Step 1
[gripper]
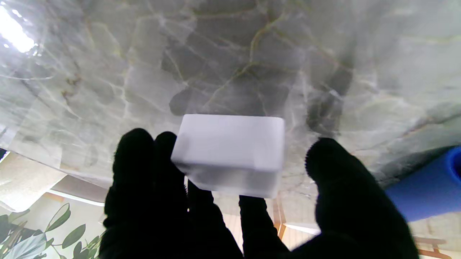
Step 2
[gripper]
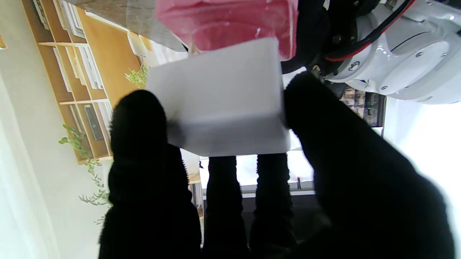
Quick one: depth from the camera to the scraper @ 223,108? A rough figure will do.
3 inches.
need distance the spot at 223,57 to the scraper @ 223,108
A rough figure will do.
1 inch.
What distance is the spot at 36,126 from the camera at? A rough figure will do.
12 inches.
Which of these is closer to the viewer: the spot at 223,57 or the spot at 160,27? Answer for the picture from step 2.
The spot at 223,57.
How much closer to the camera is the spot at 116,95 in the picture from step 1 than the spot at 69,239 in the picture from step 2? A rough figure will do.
8 inches.
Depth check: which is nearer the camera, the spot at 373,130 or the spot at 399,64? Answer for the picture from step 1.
The spot at 399,64.
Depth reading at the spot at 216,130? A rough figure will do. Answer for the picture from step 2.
4 inches.
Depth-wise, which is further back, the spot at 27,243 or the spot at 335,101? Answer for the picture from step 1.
The spot at 27,243.
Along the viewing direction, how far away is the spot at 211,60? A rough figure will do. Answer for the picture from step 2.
3 inches.
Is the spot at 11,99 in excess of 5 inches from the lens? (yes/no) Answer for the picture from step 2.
Yes.
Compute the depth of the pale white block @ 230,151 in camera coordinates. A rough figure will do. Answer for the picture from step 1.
3 inches.
